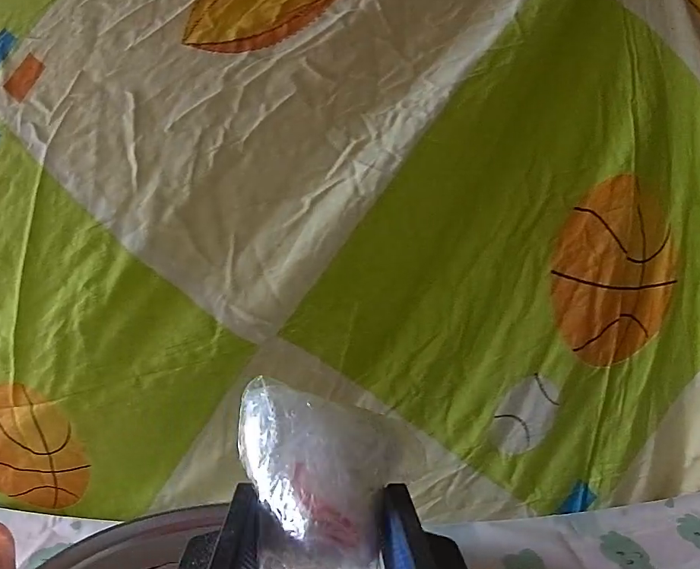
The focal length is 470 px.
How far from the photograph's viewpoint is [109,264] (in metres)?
0.328

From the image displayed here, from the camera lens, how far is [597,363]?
36.1 cm

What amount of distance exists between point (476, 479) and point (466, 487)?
1.2cm

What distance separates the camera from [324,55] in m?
0.332

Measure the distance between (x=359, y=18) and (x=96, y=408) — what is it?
38.5 centimetres

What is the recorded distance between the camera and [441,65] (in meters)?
0.337

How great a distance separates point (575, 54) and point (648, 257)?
188 millimetres

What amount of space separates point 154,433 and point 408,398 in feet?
0.714

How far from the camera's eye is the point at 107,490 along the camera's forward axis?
1.204ft

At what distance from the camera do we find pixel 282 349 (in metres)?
0.357

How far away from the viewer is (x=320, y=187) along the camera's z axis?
33.8 centimetres

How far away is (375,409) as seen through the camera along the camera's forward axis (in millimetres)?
373

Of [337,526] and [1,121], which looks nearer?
[337,526]

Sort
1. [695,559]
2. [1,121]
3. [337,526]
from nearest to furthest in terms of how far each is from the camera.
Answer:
[337,526] < [695,559] < [1,121]

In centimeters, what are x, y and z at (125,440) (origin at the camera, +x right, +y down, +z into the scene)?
(-19.6, 13.0, 35.5)

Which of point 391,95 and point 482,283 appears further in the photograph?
point 482,283

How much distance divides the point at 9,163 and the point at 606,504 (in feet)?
2.076

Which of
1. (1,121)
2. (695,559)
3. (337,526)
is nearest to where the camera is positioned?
(337,526)

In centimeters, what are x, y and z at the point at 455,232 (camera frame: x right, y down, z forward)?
(8.2, -4.2, 36.0)

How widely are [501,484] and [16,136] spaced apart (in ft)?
1.738

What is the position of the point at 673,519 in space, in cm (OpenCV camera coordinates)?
(31.2, 19.9, 31.9)

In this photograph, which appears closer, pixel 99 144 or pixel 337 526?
pixel 337 526

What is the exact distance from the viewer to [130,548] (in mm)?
262
